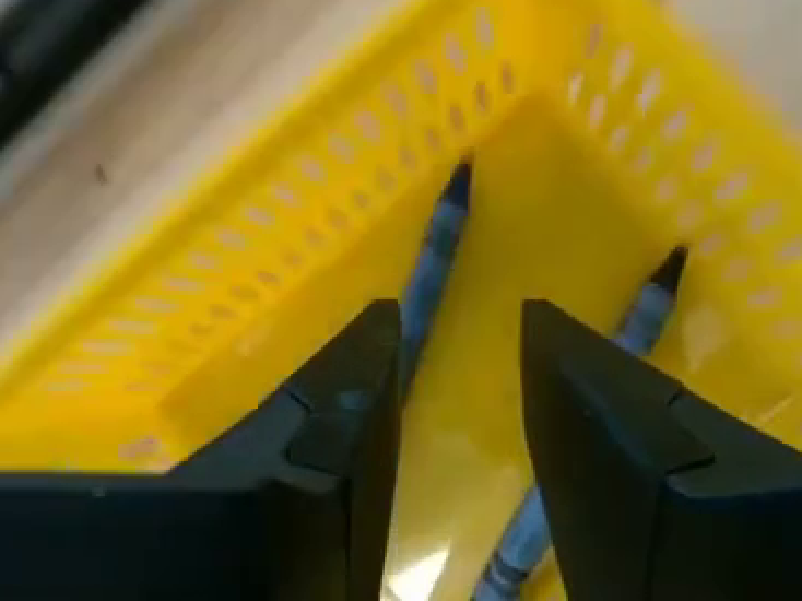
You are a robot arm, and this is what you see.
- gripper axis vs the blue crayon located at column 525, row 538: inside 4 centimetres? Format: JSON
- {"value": false}
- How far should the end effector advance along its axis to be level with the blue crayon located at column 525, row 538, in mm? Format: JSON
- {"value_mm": 23}
